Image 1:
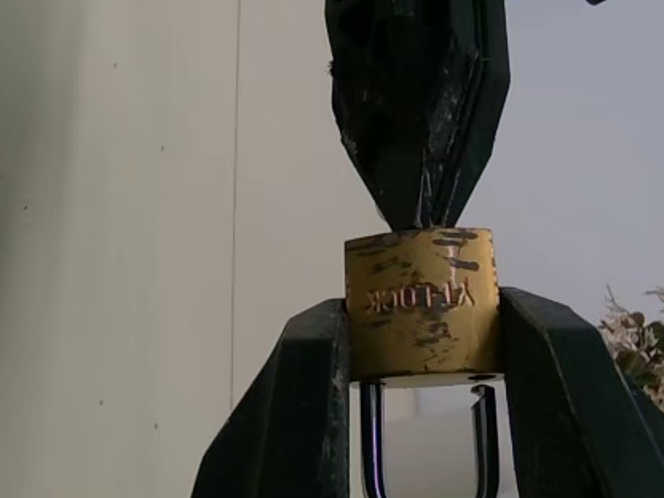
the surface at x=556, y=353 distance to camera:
7.3 centimeters
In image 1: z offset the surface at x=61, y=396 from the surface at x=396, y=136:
8.7 centimeters
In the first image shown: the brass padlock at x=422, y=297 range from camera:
9.3 centimeters
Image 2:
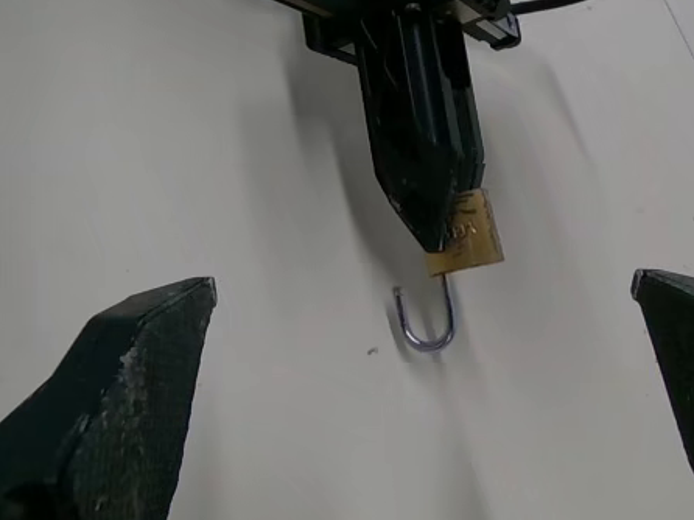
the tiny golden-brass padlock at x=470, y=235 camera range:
18.3 centimeters
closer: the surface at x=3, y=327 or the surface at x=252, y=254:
The surface at x=3, y=327
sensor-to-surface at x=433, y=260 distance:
19.0 centimeters
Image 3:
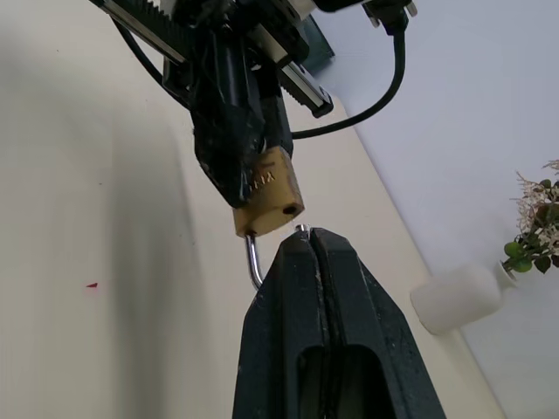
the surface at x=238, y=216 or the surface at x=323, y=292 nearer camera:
The surface at x=323, y=292
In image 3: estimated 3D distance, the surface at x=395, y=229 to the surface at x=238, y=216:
56.6 centimeters
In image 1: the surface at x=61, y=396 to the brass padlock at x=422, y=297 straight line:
14.5 centimeters
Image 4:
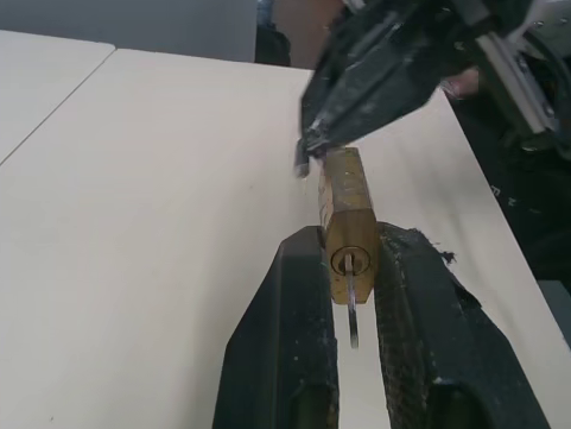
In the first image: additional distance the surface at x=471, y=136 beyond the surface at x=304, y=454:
4.3 centimeters
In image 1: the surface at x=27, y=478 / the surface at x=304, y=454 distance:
14.5 centimeters
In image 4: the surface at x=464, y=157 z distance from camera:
43.0 centimeters
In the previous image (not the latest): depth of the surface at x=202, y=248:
27.1 centimeters
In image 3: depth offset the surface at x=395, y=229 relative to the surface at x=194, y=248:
36.5 centimeters
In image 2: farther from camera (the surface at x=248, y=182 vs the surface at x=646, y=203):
The surface at x=646, y=203
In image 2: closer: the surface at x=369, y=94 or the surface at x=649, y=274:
The surface at x=649, y=274
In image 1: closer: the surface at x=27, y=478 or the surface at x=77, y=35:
The surface at x=27, y=478
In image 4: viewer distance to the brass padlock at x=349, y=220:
9.3 centimeters
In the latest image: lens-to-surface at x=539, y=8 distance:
14.0 centimeters
